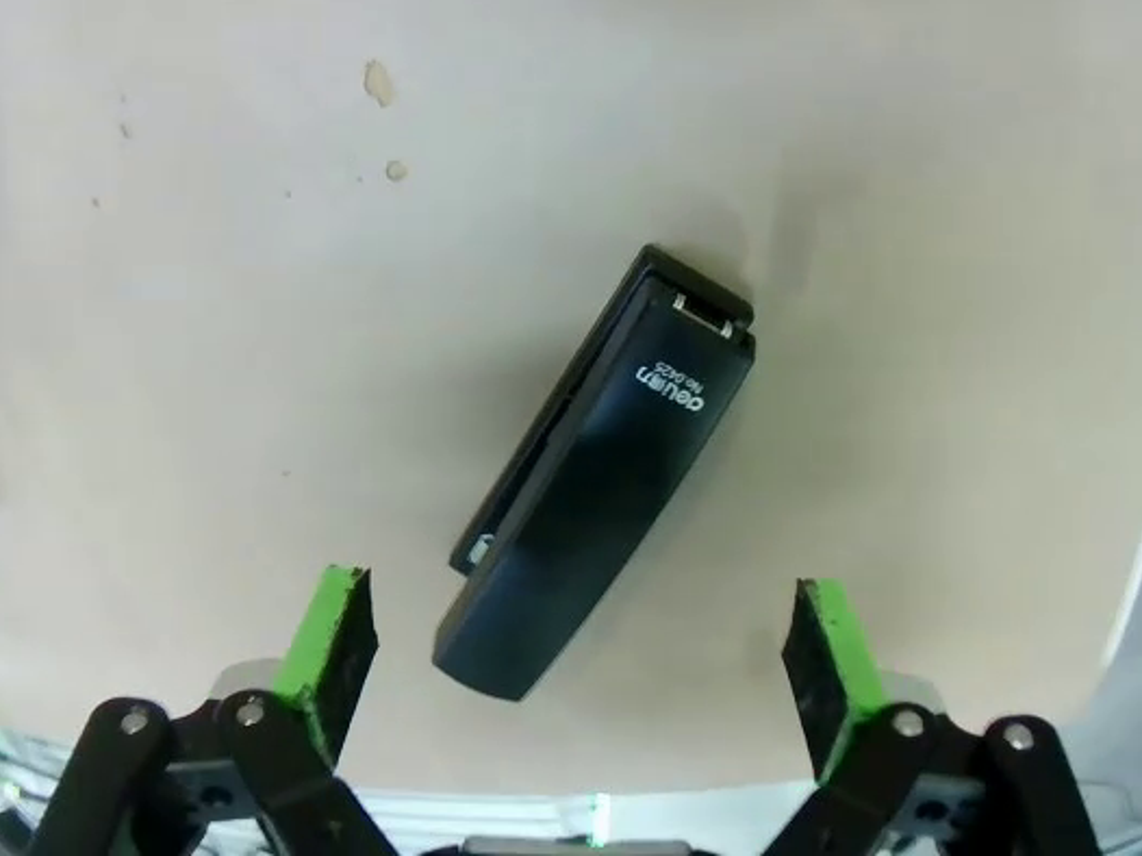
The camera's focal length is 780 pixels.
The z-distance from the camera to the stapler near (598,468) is 172mm.
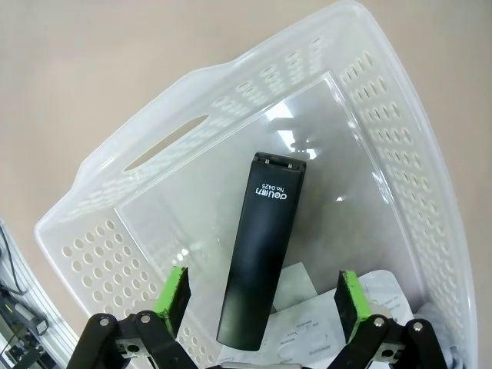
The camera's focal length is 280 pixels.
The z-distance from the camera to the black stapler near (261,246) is 159mm.
